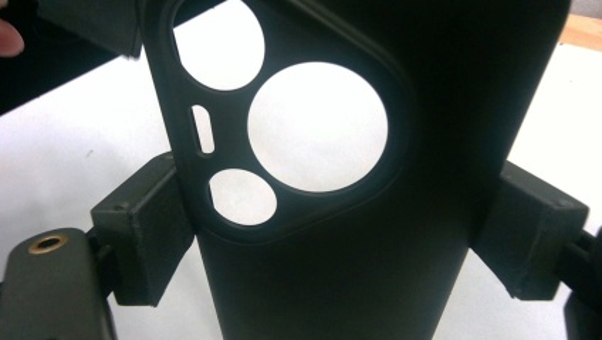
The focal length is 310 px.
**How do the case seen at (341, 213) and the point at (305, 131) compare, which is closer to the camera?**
the case seen at (341, 213)

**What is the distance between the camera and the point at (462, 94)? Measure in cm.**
6.1cm

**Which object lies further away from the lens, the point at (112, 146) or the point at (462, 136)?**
the point at (112, 146)

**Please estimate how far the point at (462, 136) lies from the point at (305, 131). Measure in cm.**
19.8cm

